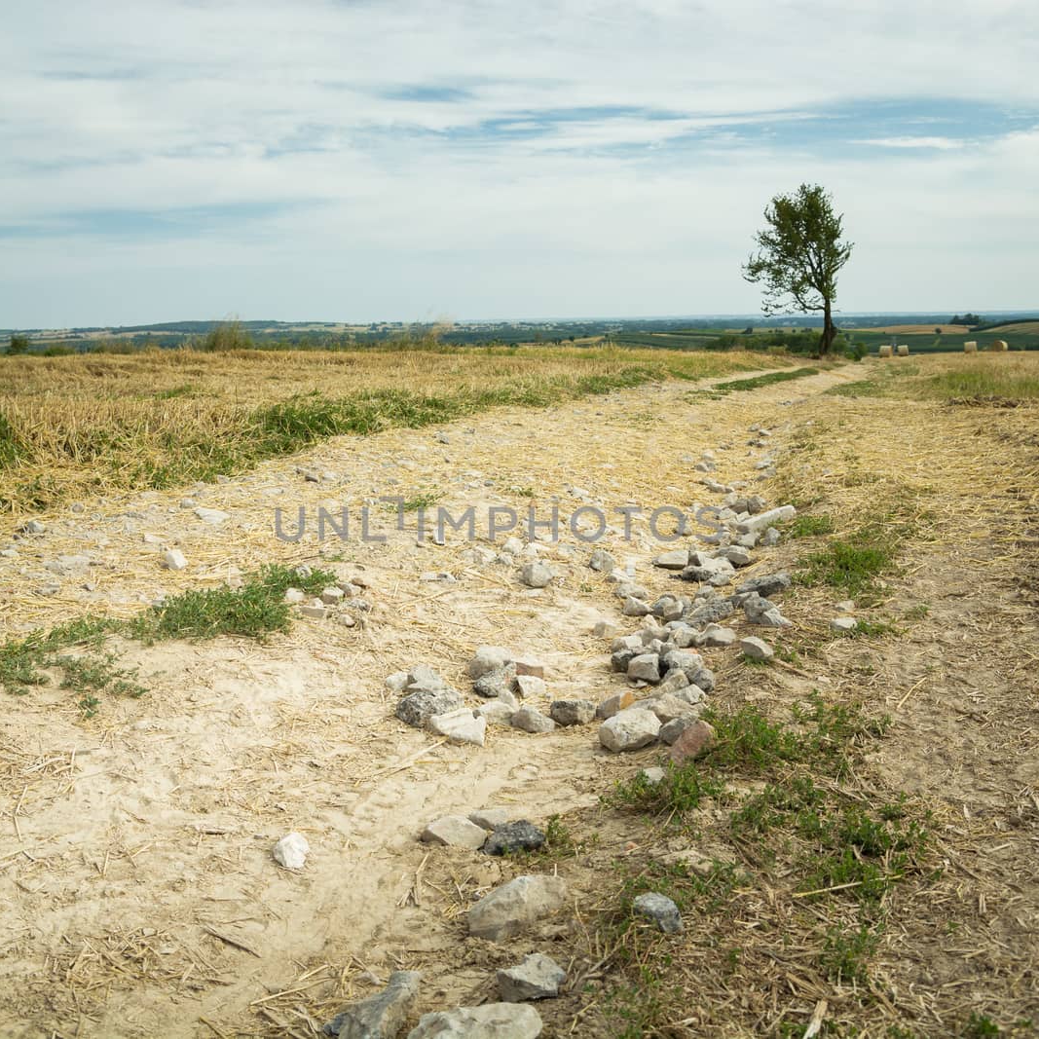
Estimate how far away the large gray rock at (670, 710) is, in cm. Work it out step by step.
Edges: (635, 704), (698, 712)
True size ≈ 30.2 cm
Size in pixels = √((698 - 635)² + (712 - 704)²) = 64 px
Focal length ≈ 780 px
Depth = focal length × true size / size in pixels = 780 × 30.2 / 64 = 368.1 cm
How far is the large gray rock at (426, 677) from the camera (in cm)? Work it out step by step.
Edges: (404, 688), (447, 687)
True size ≈ 22.4 cm
Size in pixels = √((447 - 404)² + (688 - 687)²) = 43 px
Depth = focal length × true size / size in pixels = 780 × 22.4 / 43 = 406.3 cm
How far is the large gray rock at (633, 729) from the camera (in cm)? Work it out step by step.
Edges: (598, 739), (659, 720)
True size ≈ 28.9 cm
Size in pixels = √((659 - 598)² + (739 - 720)²) = 64 px
Depth = focal length × true size / size in pixels = 780 × 28.9 / 64 = 352.2 cm
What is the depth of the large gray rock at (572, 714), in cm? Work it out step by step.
Edges: (548, 716), (596, 711)
True size ≈ 24.1 cm
Size in pixels = √((596 - 548)² + (716 - 711)²) = 48 px
Depth = focal length × true size / size in pixels = 780 × 24.1 / 48 = 391.6 cm
